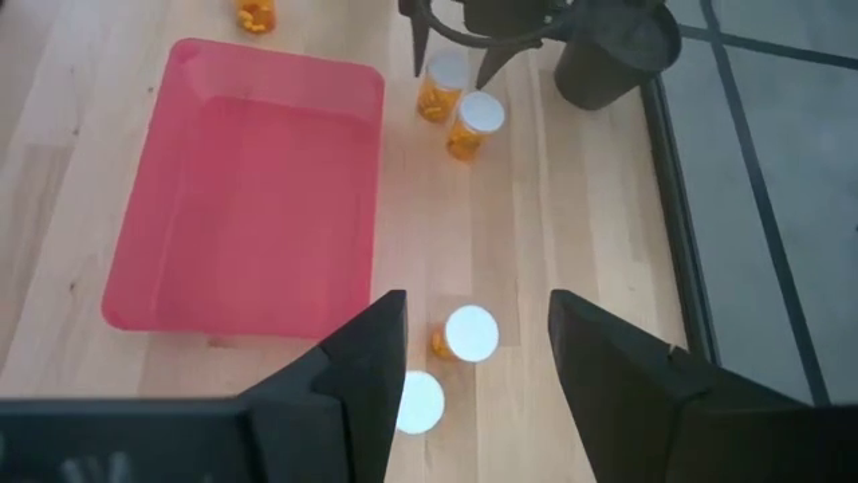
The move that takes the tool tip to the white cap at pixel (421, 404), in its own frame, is 1.6 centimetres to the left, 17.4 centimetres down and 16.6 centimetres forward.
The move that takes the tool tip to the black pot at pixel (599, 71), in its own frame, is 17.5 centimetres to the right, 6.2 centimetres up and 40.7 centimetres forward.
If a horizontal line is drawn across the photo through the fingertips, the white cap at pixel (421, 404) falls below it.
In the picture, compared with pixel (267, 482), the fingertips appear higher.
